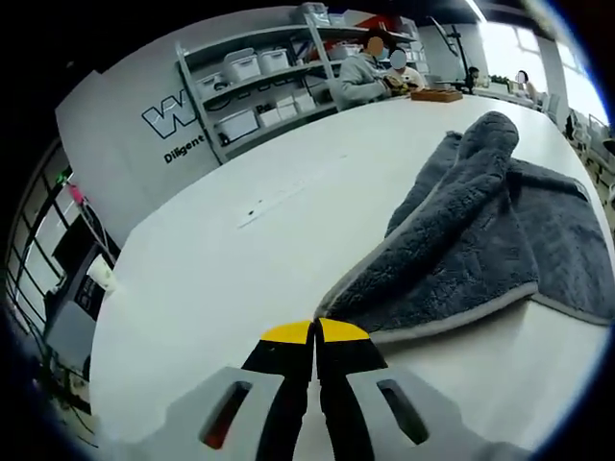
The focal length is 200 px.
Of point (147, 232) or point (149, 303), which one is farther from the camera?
point (147, 232)

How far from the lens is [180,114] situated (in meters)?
1.695

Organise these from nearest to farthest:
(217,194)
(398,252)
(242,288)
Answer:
(398,252) → (242,288) → (217,194)

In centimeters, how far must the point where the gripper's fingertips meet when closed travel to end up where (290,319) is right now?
5.2

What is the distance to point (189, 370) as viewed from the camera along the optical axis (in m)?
0.139

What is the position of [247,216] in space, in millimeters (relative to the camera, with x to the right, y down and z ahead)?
(-109, -24, 337)

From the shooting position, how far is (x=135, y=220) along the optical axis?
5.681ft

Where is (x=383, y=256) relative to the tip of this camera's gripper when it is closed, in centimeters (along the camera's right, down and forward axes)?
(4.9, -3.4, 0.1)

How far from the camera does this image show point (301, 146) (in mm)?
599

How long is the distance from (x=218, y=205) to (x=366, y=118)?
2.102 ft

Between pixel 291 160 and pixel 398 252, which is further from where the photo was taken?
pixel 291 160

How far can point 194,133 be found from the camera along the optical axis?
1895 mm

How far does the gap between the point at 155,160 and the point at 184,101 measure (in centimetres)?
77.1

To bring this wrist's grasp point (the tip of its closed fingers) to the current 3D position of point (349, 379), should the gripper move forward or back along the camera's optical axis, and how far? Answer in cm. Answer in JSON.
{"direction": "back", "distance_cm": 6.7}

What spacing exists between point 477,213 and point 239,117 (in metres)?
2.248

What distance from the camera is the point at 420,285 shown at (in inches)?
4.54

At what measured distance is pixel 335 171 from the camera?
368mm

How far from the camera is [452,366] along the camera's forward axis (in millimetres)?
90

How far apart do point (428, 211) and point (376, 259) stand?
56 millimetres

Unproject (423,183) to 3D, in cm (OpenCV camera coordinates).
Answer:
(14.2, -5.9, 22.5)

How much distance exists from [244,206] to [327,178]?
0.541ft

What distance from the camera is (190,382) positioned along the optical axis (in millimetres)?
128

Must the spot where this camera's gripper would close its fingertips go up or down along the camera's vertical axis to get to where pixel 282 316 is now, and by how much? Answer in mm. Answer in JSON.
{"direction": "down", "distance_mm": 26}

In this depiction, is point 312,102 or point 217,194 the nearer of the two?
point 217,194

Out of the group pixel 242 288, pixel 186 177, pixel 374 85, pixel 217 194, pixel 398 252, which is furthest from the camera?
pixel 186 177

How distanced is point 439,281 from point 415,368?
2.44 inches

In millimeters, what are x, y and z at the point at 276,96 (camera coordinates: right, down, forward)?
(-466, -1795, 2267)
